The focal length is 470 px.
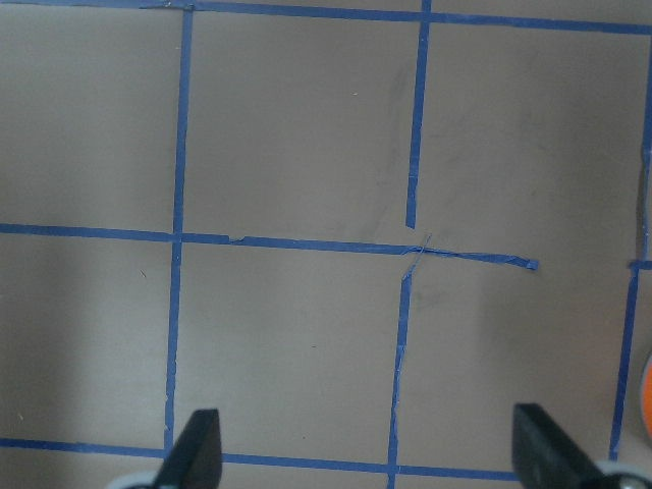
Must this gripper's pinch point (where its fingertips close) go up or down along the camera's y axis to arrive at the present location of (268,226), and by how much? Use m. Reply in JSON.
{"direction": "up", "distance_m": 0.078}

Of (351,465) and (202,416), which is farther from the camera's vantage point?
(351,465)

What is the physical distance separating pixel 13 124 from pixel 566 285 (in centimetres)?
60.4

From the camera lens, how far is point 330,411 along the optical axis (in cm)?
51.0

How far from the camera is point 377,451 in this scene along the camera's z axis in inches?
20.19

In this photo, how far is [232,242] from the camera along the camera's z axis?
0.498 metres

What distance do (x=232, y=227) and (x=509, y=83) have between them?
32.1 cm

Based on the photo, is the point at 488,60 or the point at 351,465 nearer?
the point at 488,60

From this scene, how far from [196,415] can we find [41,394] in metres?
0.476

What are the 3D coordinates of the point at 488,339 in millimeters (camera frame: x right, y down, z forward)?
(171, 99, 502)

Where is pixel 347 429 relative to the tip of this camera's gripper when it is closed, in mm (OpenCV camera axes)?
(10, 140, 351)

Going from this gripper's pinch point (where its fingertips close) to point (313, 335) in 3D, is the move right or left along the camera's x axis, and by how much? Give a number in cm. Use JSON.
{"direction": "left", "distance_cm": 2.7}

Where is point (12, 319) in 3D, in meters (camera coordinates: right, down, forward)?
(-0.340, 0.079, 0.509)

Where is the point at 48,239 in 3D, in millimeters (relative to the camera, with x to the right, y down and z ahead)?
(-296, -7, 502)

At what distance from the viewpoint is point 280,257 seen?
19.63 inches

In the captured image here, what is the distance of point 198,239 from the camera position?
0.499 meters

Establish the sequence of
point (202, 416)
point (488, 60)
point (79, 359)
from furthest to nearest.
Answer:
point (79, 359), point (488, 60), point (202, 416)

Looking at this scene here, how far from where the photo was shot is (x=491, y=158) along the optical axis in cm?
48.8

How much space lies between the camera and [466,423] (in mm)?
509

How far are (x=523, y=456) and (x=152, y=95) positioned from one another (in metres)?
0.476

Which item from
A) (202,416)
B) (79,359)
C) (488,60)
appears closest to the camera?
(202,416)

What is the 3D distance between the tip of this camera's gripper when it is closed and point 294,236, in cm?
34.6

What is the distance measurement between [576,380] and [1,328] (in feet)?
2.036

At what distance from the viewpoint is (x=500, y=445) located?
0.510m

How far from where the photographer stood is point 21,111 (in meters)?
0.492

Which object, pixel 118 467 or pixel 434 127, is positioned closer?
pixel 434 127

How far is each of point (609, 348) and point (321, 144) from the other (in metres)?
0.374
